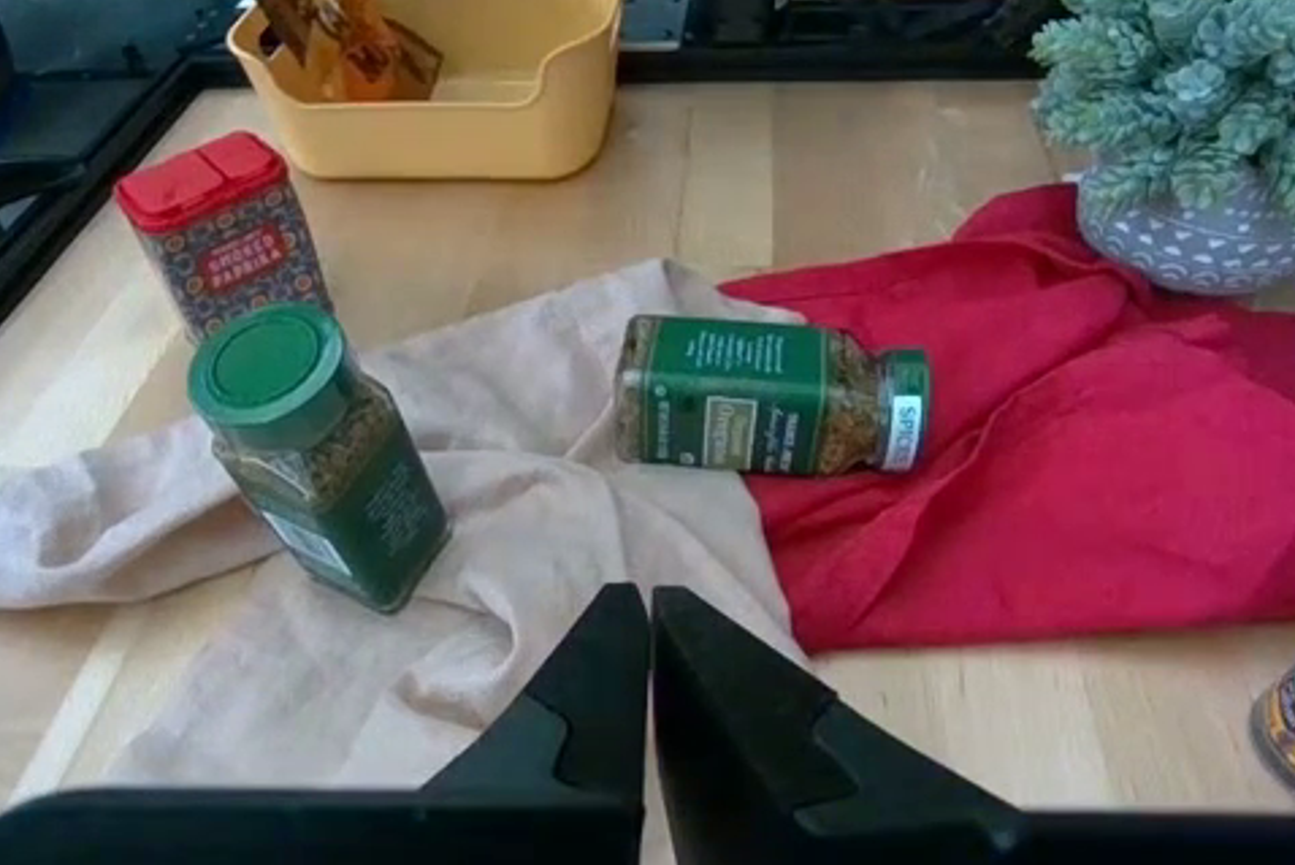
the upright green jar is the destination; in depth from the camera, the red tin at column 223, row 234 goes closer
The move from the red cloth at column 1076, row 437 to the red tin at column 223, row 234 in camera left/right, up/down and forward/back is 32 cm left, 9 cm up and 8 cm forward.
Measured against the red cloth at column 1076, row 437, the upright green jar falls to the left in the image.
